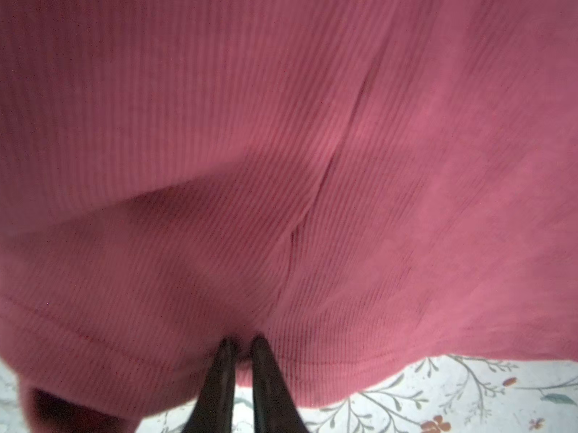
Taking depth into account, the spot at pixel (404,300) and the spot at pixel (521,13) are 9.6 centimetres apart.
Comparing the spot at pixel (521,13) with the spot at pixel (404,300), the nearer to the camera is the spot at pixel (521,13).
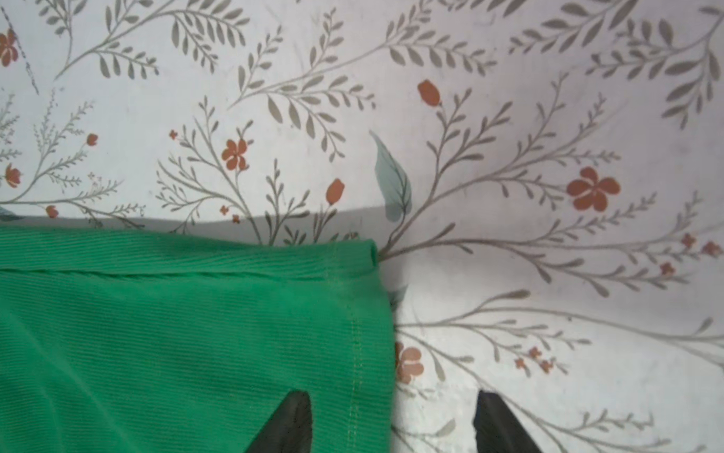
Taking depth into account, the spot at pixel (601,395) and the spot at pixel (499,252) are 5.7 centimetres apart.
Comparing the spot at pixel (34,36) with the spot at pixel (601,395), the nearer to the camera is the spot at pixel (601,395).
